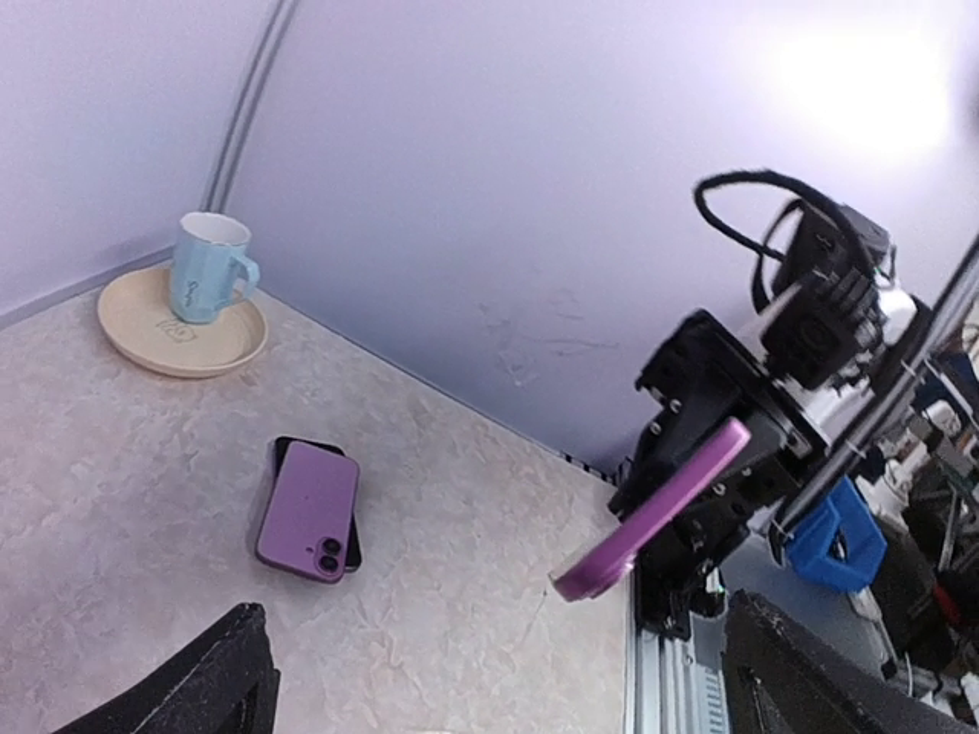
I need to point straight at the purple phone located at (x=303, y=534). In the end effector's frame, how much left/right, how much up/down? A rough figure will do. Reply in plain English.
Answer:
Move the gripper 15 centimeters to the left and 20 centimeters down.
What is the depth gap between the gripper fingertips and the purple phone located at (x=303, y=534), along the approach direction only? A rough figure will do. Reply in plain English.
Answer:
About 24 centimeters.
